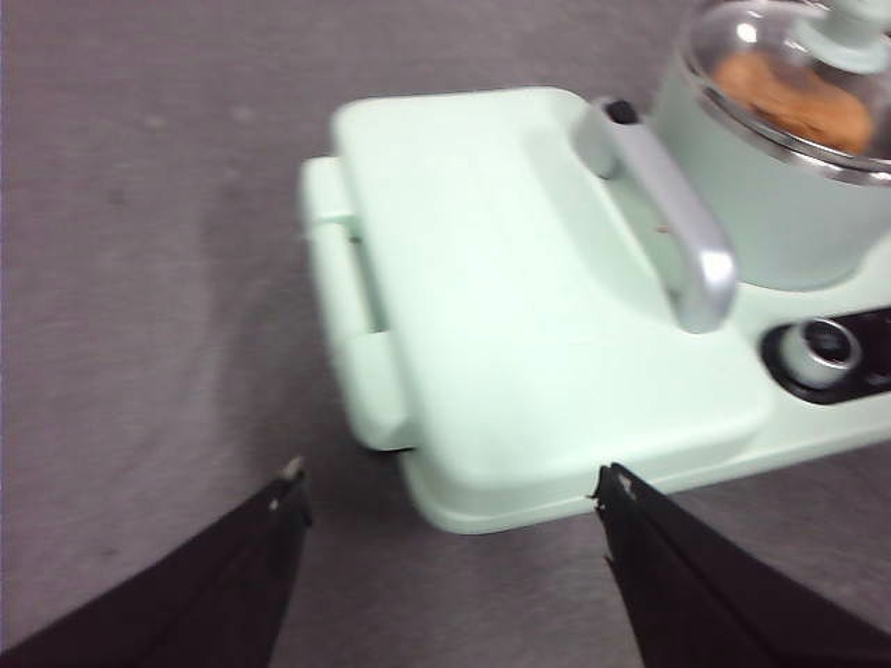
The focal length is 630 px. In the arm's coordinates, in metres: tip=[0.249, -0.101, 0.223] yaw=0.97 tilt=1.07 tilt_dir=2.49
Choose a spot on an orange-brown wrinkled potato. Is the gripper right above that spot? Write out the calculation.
Orange-brown wrinkled potato: at (795, 95)
Spot straight below the gripper: below the image
Error right in the image: about 0.196 m
Error up in the image: about 0.278 m
Image right, in the arm's axes = (cos(yaw), sin(yaw)) = (cos(0.97), sin(0.97)) = (0.565, 0.825)
Image up, in the arm's axes = (-sin(yaw), cos(yaw)) = (-0.825, 0.565)
Move = error right * image right + error up * image up = 0.196 * (0.565, 0.825) + 0.278 * (-0.825, 0.565) = (-0.119, 0.319) m
Goal = tip + move = (0.249, -0.101) + (-0.119, 0.319) = (0.130, 0.218) m
Distance to move = sqrt((-0.119)^2 + 0.319^2) = 0.340 m
Lined up (within 0.02 m)? 0.340 >= 0.02, so no
